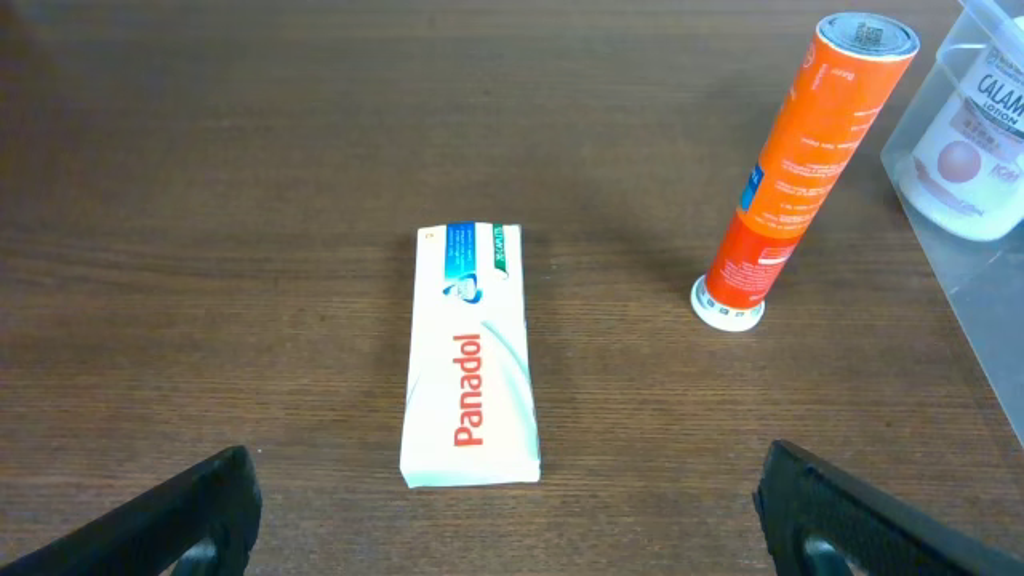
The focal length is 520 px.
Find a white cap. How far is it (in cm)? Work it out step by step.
Location: (730, 319)
Opposite edges: (691, 293), (755, 322)
Size in the image = sqrt((755 - 691)**2 + (322 - 293)**2) = 70 px
Physical size ~ 3.3 cm
Depth = focal length * physical size / size in the image = 520 * 3.3 / 70 = 24.5 cm
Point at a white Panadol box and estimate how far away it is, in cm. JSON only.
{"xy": [471, 445], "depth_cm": 19.1}
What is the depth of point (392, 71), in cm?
40.7
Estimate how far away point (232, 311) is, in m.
0.264
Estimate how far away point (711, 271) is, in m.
0.247
